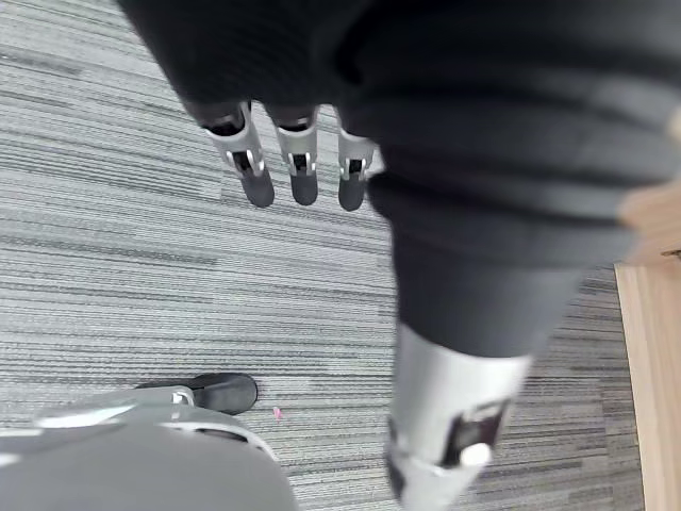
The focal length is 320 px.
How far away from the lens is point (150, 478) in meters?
0.12

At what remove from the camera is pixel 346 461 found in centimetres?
58.4

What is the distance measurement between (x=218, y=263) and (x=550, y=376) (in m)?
0.80

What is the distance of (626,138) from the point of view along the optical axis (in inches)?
1.31

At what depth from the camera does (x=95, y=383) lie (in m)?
0.49

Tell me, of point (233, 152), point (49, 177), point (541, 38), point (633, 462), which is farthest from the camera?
point (633, 462)

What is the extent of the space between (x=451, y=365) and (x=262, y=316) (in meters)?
0.56

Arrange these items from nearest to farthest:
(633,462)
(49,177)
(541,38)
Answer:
1. (541,38)
2. (49,177)
3. (633,462)

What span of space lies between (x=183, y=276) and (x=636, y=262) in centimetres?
107.8

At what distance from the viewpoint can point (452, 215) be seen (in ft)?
0.13

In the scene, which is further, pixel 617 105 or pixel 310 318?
pixel 310 318

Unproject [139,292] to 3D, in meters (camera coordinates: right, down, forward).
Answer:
(-0.347, 0.047, 0.531)

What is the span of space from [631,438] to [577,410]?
20.1 centimetres

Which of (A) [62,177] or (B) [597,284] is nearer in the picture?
(A) [62,177]

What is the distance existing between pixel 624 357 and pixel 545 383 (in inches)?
11.71

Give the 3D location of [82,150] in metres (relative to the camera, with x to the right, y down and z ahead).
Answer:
(-0.455, -0.192, 0.544)

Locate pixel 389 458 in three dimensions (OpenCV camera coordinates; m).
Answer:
(0.011, 0.055, 0.091)

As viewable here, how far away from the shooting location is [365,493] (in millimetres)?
583

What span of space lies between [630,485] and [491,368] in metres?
1.12

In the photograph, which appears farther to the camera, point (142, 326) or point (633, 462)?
point (633, 462)

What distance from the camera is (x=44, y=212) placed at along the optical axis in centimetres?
50.9

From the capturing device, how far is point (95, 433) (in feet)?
0.44

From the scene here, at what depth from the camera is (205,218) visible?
58.8cm
